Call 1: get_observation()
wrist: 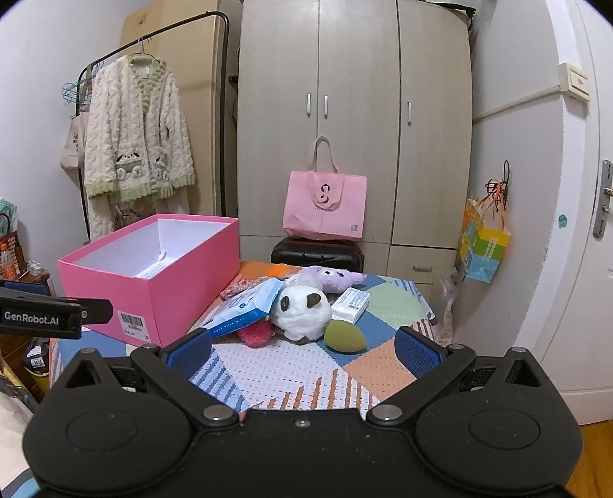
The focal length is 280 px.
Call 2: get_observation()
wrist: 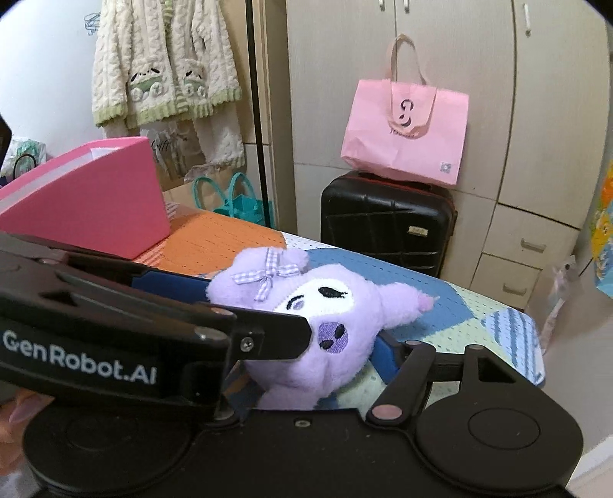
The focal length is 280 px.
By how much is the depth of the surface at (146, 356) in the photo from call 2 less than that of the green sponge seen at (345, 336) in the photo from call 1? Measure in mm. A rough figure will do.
294 millimeters
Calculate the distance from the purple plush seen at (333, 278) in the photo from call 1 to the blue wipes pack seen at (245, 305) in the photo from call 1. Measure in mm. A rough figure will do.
187 millimeters
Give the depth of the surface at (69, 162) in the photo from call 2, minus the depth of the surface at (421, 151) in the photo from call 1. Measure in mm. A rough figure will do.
-777 millimeters
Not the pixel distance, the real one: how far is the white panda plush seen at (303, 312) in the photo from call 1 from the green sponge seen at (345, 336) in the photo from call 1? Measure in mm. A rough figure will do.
60 millimeters
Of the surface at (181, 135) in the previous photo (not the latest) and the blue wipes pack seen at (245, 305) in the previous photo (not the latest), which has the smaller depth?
The blue wipes pack seen at (245, 305) in the previous photo (not the latest)
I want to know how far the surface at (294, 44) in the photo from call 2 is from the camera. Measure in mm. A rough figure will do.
704 millimeters
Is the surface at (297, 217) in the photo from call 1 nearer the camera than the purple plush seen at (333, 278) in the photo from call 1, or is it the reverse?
The purple plush seen at (333, 278) in the photo from call 1
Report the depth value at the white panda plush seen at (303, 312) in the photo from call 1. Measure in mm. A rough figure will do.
347 millimeters
